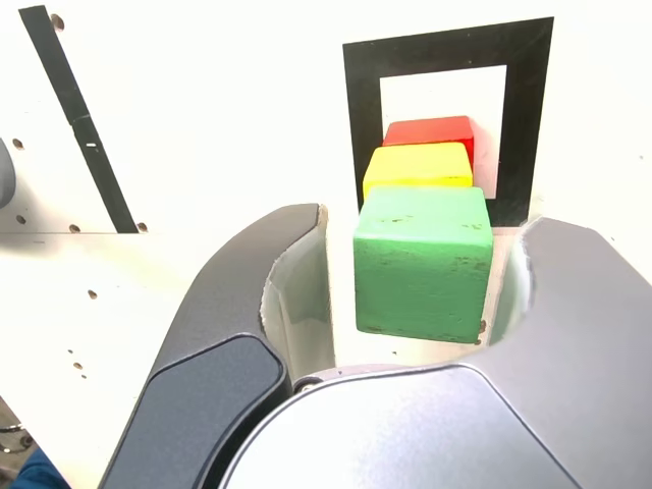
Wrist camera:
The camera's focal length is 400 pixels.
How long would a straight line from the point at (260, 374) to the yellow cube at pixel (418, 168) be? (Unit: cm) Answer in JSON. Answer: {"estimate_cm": 11.1}
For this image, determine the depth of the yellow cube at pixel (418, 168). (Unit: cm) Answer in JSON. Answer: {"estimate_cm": 15.3}
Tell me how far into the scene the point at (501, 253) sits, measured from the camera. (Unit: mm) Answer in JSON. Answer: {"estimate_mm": 242}
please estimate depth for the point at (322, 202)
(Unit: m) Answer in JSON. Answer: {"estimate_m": 0.253}
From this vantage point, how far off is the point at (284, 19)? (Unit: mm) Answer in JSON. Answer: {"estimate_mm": 204}
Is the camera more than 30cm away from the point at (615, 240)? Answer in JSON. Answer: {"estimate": false}
